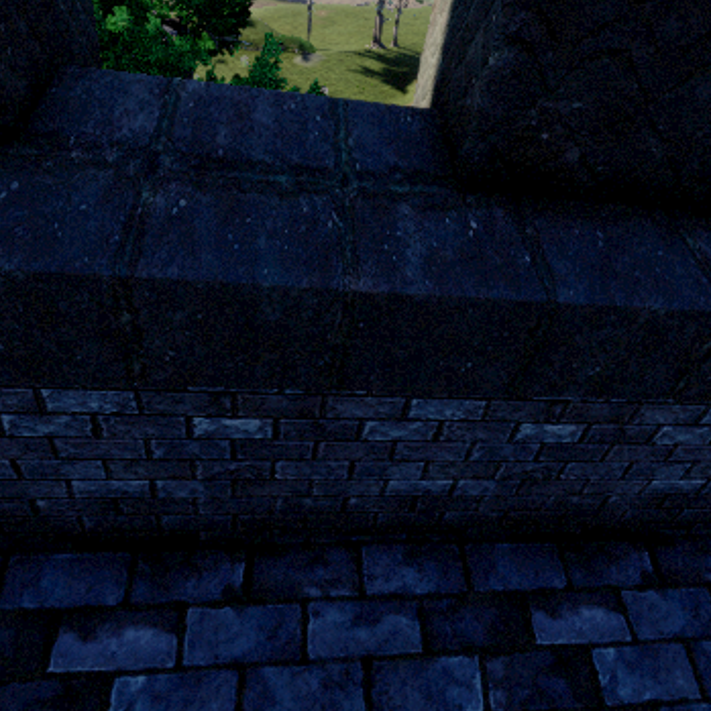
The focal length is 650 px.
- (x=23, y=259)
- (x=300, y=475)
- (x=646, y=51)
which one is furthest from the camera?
(x=300, y=475)

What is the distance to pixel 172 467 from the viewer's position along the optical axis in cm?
281

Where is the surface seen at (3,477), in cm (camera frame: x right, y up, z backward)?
(-139, -47, -280)

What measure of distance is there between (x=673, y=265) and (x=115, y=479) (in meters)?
2.41

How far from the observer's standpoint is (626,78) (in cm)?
221

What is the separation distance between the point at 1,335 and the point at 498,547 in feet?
8.10

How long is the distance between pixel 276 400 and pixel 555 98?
5.01ft

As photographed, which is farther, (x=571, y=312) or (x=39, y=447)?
(x=39, y=447)

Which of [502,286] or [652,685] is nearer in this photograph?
[502,286]

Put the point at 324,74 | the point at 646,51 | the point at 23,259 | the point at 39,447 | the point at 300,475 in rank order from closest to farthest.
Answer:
the point at 23,259 → the point at 646,51 → the point at 39,447 → the point at 300,475 → the point at 324,74

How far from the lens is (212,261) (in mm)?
2088

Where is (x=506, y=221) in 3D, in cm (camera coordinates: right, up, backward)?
(59, 53, -244)

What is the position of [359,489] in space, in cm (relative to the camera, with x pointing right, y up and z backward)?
(4, -60, -305)

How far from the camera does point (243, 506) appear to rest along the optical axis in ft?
10.1

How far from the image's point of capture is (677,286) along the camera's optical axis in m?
2.30

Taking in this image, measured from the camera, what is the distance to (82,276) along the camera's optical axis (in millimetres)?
2008

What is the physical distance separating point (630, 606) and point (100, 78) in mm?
3481

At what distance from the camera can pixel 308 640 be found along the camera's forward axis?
304 cm

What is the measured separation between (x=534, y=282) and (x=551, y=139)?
62 centimetres

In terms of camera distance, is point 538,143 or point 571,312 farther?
point 538,143

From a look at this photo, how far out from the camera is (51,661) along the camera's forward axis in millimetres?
2907

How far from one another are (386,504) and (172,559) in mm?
1022

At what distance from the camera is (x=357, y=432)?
8.87 ft
